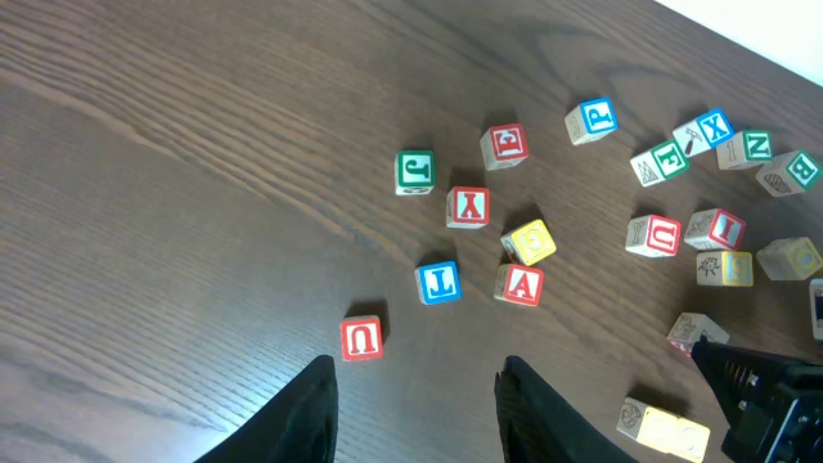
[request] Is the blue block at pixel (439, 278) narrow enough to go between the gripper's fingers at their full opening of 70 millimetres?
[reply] Yes.
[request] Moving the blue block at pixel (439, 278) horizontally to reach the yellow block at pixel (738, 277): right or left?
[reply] Right.
